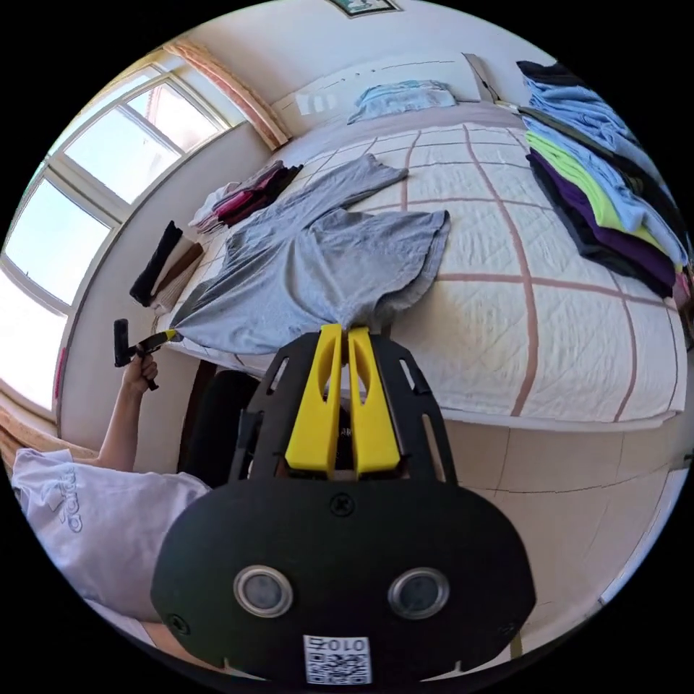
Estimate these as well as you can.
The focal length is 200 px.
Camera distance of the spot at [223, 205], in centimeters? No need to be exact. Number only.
61

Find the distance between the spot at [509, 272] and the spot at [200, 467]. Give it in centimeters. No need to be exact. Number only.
69

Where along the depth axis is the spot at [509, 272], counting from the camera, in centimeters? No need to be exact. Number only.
20

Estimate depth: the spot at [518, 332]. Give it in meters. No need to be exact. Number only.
0.18

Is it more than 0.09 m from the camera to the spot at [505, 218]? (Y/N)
Y

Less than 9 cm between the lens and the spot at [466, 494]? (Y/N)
Y

